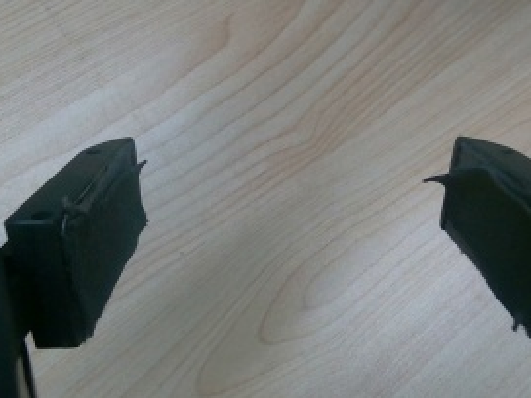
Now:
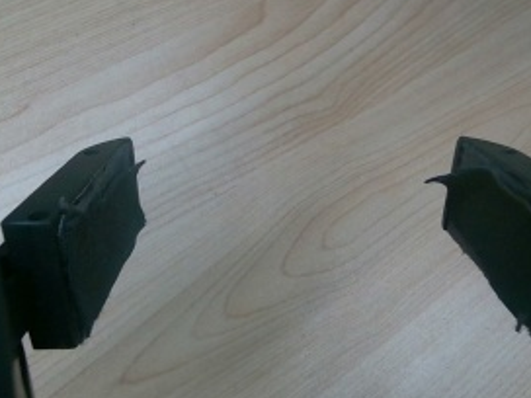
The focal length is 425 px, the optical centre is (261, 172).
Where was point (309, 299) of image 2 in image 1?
[290, 368]
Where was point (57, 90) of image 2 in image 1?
[0, 145]
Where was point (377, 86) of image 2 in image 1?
[360, 111]
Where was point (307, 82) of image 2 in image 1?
[281, 113]
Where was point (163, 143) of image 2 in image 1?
hidden
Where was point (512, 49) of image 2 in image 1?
[512, 54]
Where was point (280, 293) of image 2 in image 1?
[257, 363]
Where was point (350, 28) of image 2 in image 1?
[328, 43]
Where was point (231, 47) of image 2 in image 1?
[193, 77]
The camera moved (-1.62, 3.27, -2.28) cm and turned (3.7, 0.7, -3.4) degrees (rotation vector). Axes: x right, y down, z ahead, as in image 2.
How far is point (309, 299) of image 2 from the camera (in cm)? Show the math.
Same point in image 1: (290, 368)
Lens distortion: small
Without the rotation = (290, 368) rotated by (-3.7, -0.7, 3.4) degrees = (273, 403)
Disparity in y = 403 - 299 = 104 px
Pixels from centre = 403 - 172 = 231 px
Depth = (focal length * move down - pixels from centre * move ahead) / disparity = (425 * 3.27 - 231 * (-2.28)) / 104 = (1389.75 - (-526.68)) / 104 = 1916.43 / 104 = 18.4 cm
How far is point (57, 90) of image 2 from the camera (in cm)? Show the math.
Same point in image 1: (0, 145)
Lens distortion: small
Without the rotation = (0, 145) rotated by (-3.7, -0.7, 3.4) degrees = (-5, 157)
Disparity in y = 157 - 90 = 67 px
Pixels from centre = 157 - 172 = -15 px
Depth = (focal length * move down - pixels from centre * move ahead) / disparity = (425 * 3.27 - (-15) * (-2.28)) / 67 = (1389.75 - 34.2) / 67 = 1355.55 / 67 = 20.2 cm
